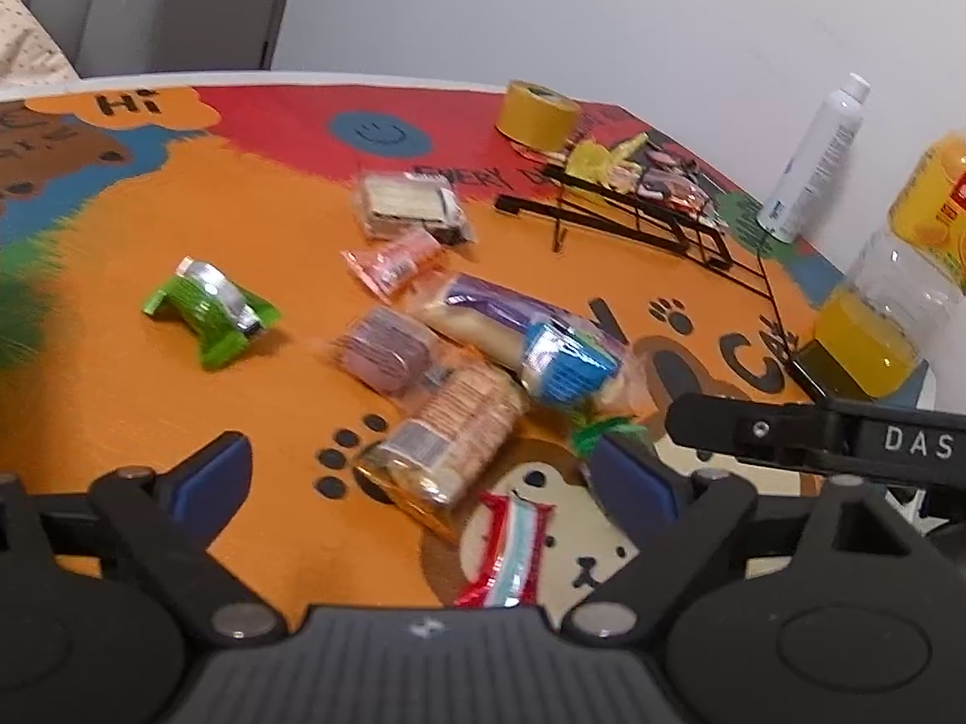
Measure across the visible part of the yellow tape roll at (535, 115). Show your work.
True size ≈ 8.0 cm
Edges: (502, 106), (574, 131)
Size in pixels = sqrt((574 - 502)^2 + (131 - 106)^2) = 76 px
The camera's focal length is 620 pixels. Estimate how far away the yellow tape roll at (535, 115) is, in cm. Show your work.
Depth = focal length * true size / size in pixels = 620 * 8.0 / 76 = 65.3 cm
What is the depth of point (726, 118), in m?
0.836
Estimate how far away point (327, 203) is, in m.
0.421
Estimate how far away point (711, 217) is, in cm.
65.3
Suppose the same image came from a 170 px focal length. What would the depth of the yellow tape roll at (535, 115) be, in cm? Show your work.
Depth = focal length * true size / size in pixels = 170 * 8.0 / 76 = 17.9 cm
